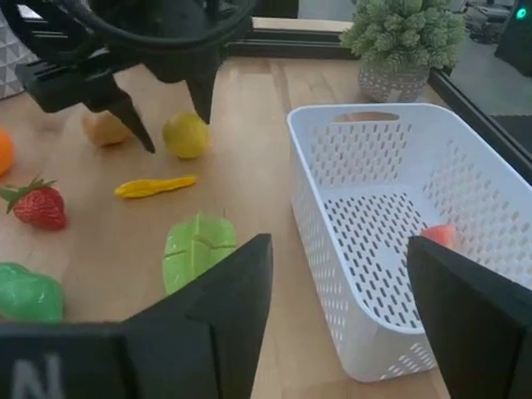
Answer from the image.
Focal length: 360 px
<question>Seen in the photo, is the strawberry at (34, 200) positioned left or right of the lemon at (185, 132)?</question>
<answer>left</answer>
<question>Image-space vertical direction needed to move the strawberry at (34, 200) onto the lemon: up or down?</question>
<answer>up</answer>
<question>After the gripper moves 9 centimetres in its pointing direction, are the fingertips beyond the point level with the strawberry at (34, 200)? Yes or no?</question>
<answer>No.</answer>
